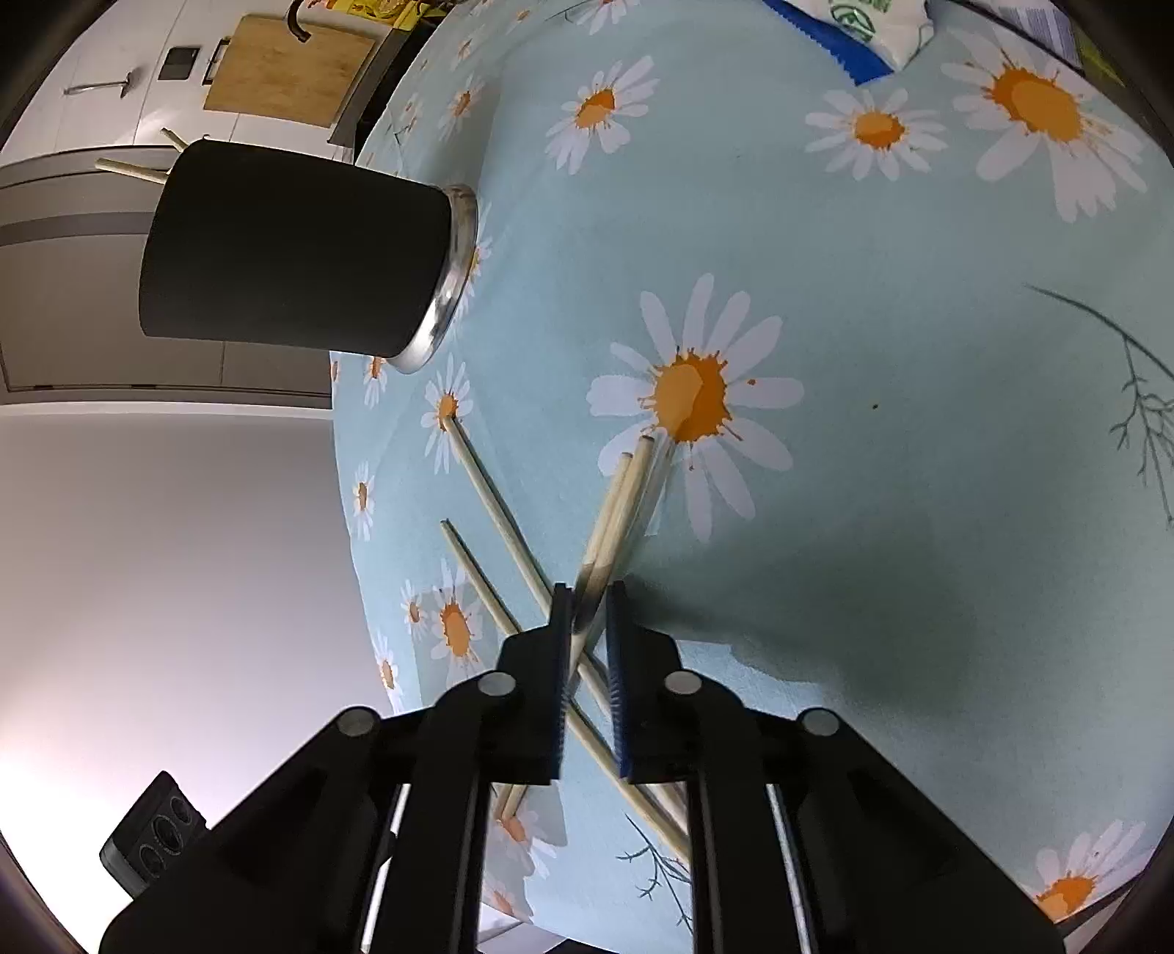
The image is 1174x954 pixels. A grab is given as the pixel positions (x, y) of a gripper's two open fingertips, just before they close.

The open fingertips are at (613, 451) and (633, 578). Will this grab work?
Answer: No

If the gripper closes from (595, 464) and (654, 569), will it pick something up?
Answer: No

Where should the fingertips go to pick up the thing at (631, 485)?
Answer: [[583, 503], [669, 535]]

